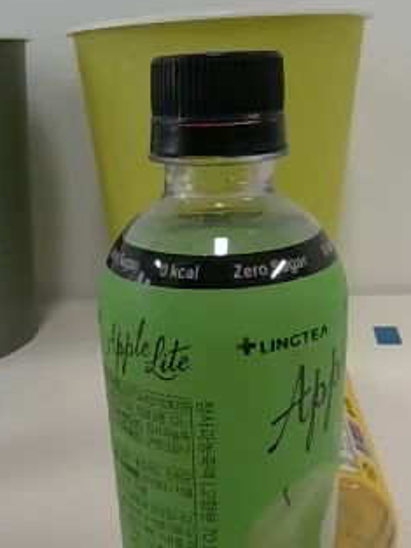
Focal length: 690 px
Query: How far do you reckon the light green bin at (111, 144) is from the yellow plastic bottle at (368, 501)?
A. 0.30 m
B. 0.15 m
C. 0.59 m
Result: A
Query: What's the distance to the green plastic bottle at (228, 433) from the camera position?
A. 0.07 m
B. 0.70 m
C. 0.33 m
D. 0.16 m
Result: D
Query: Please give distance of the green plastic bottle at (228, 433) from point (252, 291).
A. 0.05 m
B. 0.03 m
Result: B
